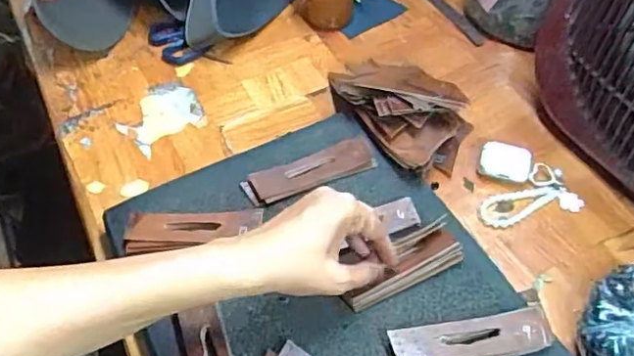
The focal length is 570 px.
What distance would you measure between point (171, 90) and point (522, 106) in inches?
16.56

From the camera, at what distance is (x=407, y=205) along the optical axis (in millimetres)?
536

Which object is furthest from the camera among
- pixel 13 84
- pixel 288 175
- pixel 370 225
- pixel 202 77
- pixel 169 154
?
pixel 13 84

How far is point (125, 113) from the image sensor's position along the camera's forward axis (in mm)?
665

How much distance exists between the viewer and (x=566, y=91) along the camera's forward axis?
1.935 ft

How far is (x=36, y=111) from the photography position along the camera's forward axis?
124.8cm

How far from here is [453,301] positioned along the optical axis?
48.5 cm

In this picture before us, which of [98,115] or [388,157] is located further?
[98,115]

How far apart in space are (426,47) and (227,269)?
1.536 ft

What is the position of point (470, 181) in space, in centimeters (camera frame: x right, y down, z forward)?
(16.1, 0.4, 59.3)

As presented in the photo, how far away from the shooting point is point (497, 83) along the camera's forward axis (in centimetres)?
69.1

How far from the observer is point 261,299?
0.487 metres

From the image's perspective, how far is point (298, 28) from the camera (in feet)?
2.508

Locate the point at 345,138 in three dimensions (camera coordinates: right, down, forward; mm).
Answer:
(30, -42, 599)

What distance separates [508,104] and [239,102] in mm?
318

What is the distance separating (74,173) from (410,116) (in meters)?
0.363

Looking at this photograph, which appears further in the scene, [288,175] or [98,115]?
[98,115]

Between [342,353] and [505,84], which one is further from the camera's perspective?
[505,84]

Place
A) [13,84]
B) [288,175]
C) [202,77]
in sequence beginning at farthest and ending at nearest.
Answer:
[13,84], [202,77], [288,175]

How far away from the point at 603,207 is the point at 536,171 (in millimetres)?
72

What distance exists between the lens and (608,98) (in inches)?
21.26

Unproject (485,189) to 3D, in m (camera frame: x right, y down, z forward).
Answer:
(0.174, 0.012, 0.588)

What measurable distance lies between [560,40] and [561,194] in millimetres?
158
